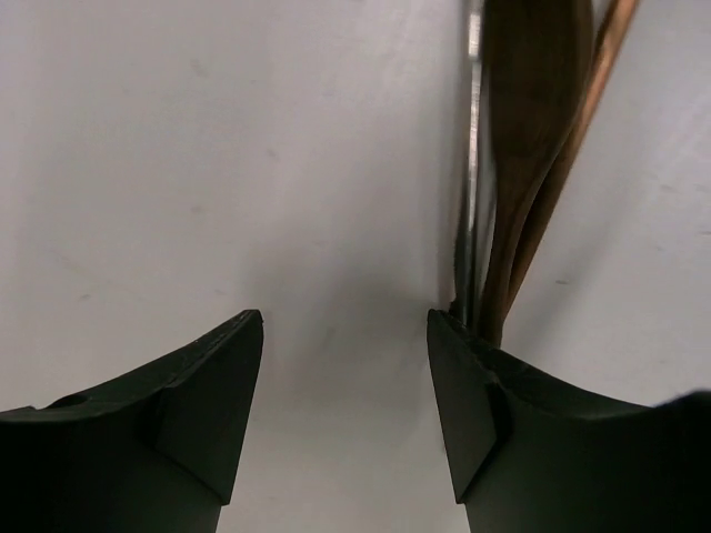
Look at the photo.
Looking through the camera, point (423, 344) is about fifteen centimetres away.
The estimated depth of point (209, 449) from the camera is ten centimetres.
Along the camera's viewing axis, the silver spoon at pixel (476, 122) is twelve centimetres out.
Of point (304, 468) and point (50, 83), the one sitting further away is point (304, 468).
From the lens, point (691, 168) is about twelve centimetres away.
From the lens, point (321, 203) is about fourteen centimetres away.
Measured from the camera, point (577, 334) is fourteen centimetres away.
